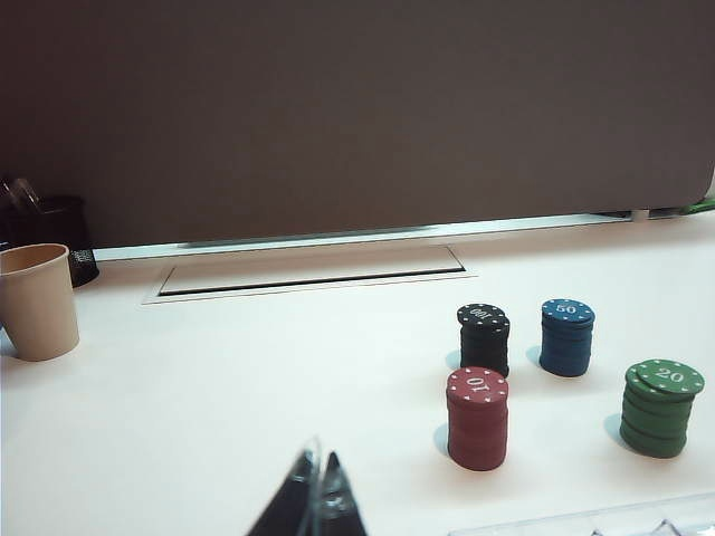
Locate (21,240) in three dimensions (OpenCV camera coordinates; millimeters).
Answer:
(-404, -34, 596)

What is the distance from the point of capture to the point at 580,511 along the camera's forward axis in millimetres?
293

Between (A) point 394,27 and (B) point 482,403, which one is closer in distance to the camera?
(B) point 482,403

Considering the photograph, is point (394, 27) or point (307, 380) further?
point (394, 27)

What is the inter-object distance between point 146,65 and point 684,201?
2.546 ft

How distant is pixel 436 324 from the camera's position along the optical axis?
1.667 ft

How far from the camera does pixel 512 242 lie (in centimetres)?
71.7

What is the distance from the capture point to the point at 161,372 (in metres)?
0.45

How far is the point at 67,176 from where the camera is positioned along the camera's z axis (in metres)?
0.65

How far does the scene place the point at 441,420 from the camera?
37.5cm

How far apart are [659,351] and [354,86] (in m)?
0.46

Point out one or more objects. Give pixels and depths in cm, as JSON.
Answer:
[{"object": "paper cup", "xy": [39, 303], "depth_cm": 45.4}]

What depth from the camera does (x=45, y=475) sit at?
336 millimetres

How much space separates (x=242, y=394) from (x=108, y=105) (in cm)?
42.2

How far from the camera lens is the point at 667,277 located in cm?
59.0

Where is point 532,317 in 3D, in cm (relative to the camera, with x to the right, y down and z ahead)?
(16.8, 4.9, 51.7)

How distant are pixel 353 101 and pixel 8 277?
0.43 meters

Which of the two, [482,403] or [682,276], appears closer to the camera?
[482,403]
